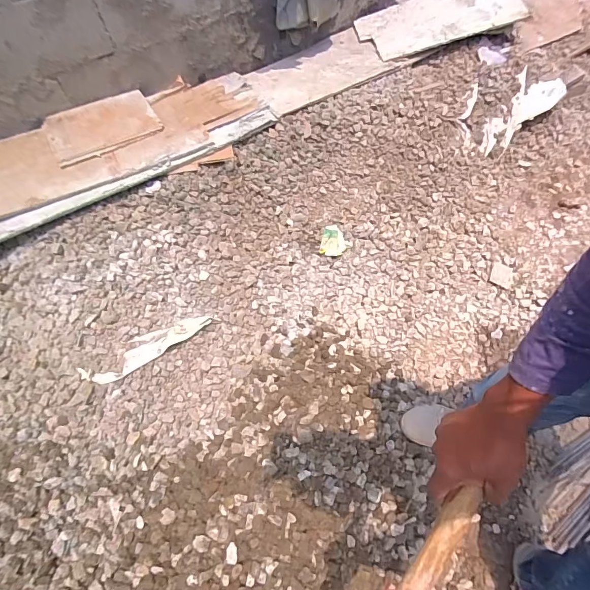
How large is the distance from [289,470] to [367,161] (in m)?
0.995

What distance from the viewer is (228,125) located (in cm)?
123.8

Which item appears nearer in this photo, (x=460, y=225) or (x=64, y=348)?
(x=64, y=348)

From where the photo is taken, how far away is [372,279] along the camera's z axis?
116.5cm

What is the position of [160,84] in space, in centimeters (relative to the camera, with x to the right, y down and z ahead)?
(-48.5, -75.7, 134.4)

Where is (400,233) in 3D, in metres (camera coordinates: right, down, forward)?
(0.351, -0.205, 1.239)

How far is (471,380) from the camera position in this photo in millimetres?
1068

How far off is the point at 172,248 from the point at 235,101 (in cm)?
58.7

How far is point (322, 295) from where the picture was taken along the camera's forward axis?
1126 millimetres

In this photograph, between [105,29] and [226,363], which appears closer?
[226,363]

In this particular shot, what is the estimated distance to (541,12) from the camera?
1452 mm

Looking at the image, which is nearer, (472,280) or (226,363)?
(226,363)

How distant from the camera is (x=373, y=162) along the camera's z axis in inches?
50.47

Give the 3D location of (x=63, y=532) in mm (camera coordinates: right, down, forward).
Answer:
(-523, 537, 843)

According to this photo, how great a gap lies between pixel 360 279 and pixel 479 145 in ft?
2.233

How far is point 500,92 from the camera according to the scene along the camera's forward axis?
134.2 cm

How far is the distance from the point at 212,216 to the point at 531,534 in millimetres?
1231

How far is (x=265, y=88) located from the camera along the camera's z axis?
138.9 centimetres

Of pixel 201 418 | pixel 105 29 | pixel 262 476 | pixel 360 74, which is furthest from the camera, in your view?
pixel 360 74

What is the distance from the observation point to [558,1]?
4.959ft

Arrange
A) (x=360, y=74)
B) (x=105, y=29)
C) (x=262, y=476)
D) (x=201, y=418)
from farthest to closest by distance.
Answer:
(x=360, y=74) > (x=105, y=29) > (x=201, y=418) > (x=262, y=476)

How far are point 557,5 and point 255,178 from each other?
4.714ft

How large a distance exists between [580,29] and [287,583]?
2109mm
